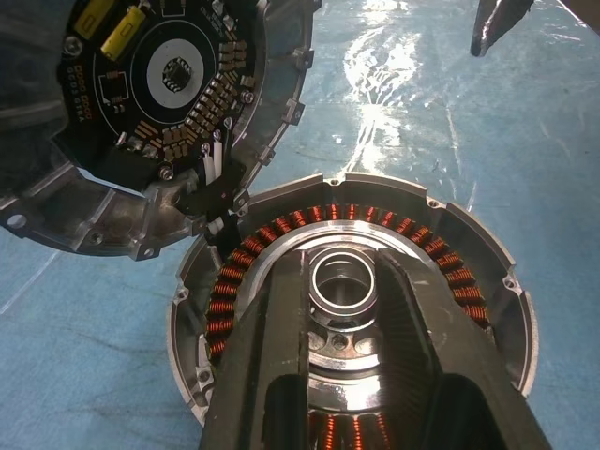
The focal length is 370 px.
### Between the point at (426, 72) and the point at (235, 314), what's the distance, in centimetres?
about 22.8 centimetres

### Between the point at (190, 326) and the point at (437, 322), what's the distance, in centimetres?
about 7.0 centimetres

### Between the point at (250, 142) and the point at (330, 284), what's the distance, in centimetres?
about 4.9 centimetres

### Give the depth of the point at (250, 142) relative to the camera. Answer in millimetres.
about 113 millimetres

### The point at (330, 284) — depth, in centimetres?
about 10.4 centimetres

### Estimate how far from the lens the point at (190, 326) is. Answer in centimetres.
about 10.4 centimetres

